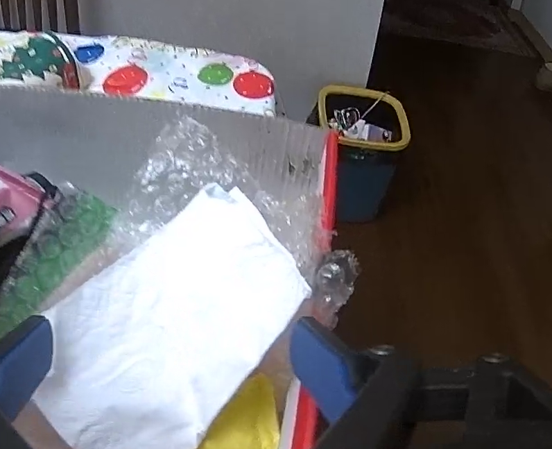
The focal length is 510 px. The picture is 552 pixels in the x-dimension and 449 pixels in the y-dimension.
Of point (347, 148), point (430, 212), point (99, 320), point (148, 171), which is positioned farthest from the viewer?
point (430, 212)

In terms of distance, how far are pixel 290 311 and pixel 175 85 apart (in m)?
0.350

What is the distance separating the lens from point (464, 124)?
180.2 cm

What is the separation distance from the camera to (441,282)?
4.310 ft

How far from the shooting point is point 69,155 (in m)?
0.318

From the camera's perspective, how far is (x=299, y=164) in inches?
11.88

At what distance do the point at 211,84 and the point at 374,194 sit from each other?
35.11 inches

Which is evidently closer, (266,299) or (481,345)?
(266,299)

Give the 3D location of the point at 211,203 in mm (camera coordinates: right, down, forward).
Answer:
(-28, -9, 225)

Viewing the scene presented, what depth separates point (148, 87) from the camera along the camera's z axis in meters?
0.470

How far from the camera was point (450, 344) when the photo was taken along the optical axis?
3.899 ft

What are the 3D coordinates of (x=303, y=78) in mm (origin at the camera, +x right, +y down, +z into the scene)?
(81, -384, 1341)

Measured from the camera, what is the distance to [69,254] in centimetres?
25.1

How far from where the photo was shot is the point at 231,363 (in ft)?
0.594

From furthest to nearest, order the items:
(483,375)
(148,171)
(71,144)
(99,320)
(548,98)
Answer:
(548,98) > (71,144) > (148,171) > (99,320) > (483,375)

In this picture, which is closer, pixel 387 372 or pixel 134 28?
pixel 387 372

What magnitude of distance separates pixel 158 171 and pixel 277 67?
1.137m

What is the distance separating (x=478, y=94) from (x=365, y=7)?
3.245ft

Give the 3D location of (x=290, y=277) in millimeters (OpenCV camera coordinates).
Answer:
(5, 19, 192)

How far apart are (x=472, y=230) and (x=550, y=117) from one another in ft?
2.956

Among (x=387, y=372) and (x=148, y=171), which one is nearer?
(x=387, y=372)

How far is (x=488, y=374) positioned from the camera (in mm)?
89

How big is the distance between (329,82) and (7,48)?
3.376ft
